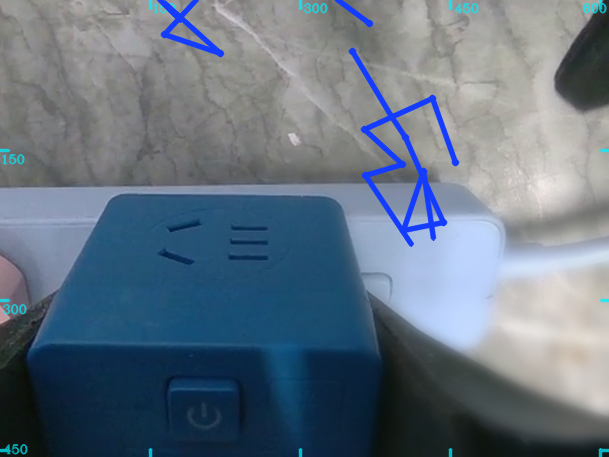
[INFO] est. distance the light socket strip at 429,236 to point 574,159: 6cm.
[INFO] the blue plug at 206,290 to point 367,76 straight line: 10cm.
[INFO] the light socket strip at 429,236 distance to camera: 16cm.
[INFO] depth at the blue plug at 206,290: 10cm.
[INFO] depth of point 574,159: 19cm.
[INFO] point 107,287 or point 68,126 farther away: Point 68,126.
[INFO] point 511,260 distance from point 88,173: 13cm.
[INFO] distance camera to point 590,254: 18cm.
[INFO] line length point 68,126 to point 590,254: 16cm.
